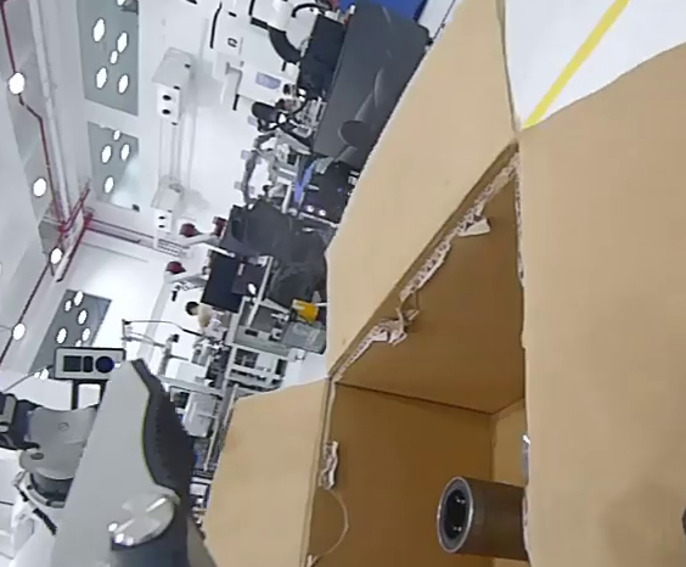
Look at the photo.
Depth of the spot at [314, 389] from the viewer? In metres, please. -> 0.500m
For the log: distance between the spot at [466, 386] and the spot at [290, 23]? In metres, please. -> 4.120m
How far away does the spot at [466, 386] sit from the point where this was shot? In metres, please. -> 0.461m
